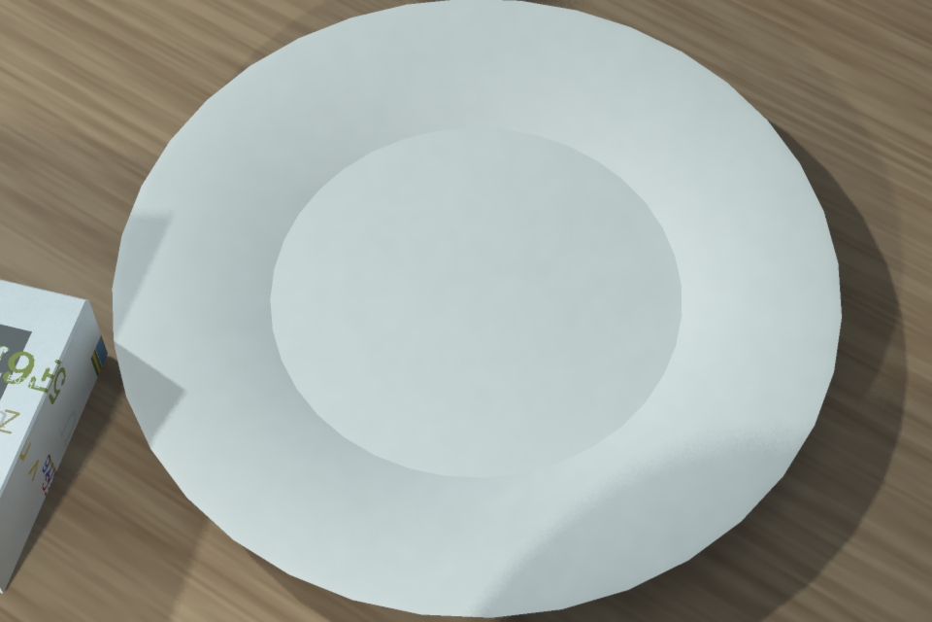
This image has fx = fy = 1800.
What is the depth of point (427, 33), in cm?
64.5
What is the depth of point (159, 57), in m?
0.657
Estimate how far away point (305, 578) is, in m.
0.534
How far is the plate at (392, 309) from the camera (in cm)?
58.4
